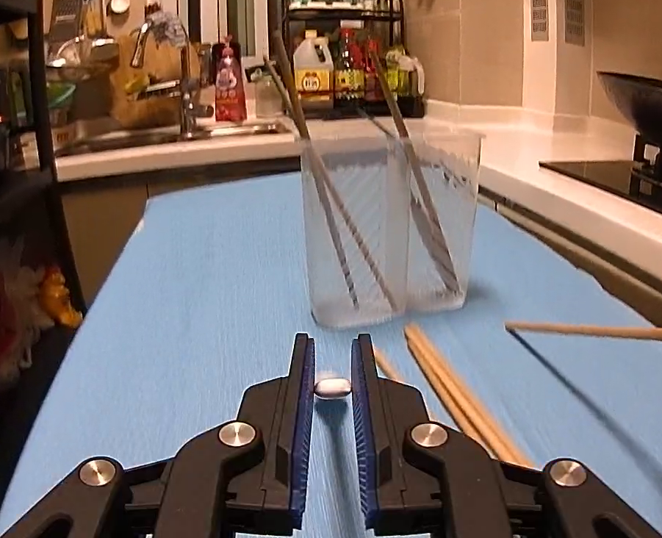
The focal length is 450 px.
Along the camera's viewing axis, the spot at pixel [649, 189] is 541 millimetres out.
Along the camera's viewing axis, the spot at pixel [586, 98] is 1060 millimetres out.
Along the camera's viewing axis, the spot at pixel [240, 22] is 1424 millimetres out.
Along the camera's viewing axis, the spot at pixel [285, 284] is 448 millimetres out.
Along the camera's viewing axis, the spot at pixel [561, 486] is 64 millimetres out.
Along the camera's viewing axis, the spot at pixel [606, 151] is 843 millimetres out.
